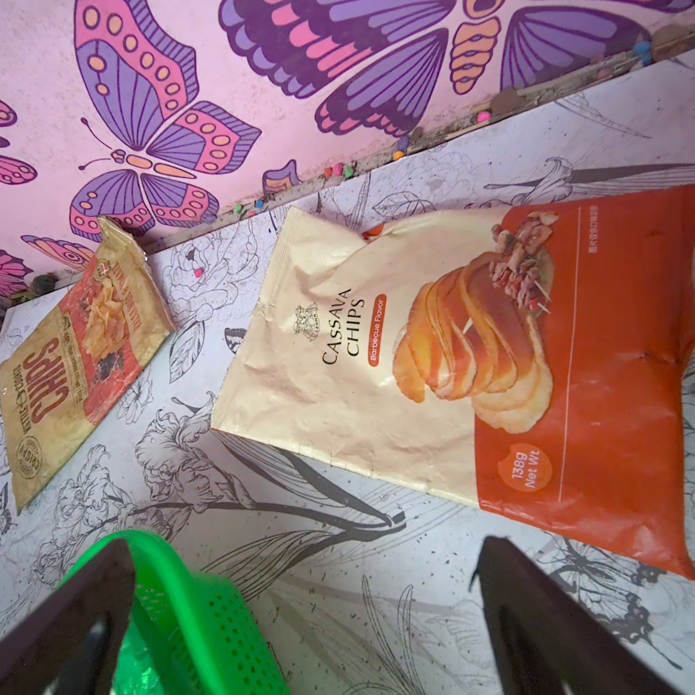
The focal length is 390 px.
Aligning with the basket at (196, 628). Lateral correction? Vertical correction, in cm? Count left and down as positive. (5.7, 12.2)
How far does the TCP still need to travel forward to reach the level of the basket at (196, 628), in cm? 5.3
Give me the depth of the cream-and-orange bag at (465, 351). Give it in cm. 25.5
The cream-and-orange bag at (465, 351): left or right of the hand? right
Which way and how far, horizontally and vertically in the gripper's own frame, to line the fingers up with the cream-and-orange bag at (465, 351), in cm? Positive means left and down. (-10.1, 3.1)
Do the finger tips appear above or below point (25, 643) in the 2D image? above
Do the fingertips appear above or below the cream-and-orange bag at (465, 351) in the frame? below
